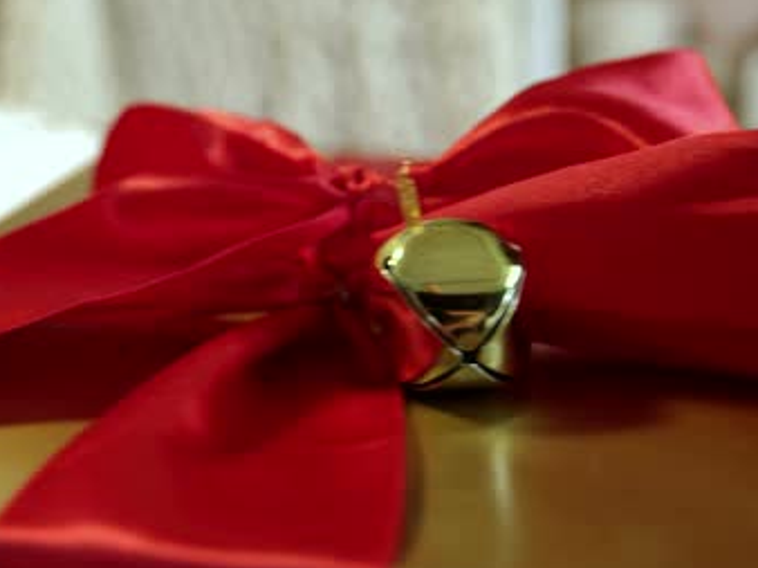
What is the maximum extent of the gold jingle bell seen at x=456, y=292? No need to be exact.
36 mm
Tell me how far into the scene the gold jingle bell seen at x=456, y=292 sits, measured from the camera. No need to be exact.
301 mm
